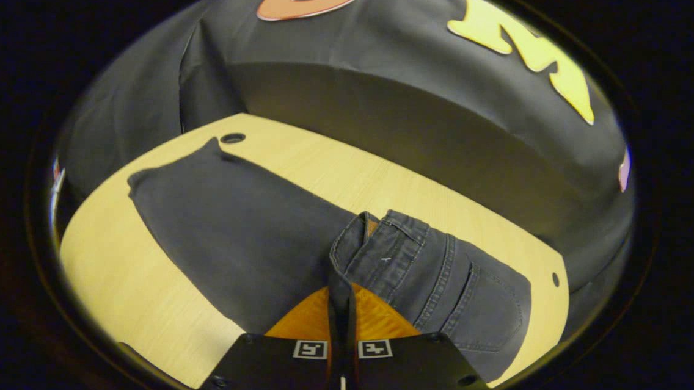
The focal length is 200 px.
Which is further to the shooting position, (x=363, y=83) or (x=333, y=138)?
(x=333, y=138)

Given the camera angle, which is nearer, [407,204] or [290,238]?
[290,238]

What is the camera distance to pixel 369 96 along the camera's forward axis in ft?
1.00

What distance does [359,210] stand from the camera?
26.8 centimetres

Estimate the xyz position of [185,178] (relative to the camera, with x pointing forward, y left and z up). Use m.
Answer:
(0.209, 0.233, 0.033)

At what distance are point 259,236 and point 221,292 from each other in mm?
77

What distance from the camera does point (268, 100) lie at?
15.28 inches

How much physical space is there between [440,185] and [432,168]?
5.3 centimetres

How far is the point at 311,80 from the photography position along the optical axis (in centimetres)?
31.8

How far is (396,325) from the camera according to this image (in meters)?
0.08

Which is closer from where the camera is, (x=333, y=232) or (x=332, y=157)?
(x=333, y=232)

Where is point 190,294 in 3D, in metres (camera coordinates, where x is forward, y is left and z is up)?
(0.113, 0.148, -0.103)

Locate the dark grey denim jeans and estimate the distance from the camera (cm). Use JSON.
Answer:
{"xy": [241, 227], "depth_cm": 18.2}

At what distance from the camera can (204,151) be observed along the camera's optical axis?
0.863ft

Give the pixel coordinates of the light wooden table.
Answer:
(113,270)

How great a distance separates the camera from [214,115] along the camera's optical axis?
1.379 feet

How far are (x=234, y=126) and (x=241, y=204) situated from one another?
307 mm

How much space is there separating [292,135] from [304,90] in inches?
4.61

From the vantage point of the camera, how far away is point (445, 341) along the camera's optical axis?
0.05 m
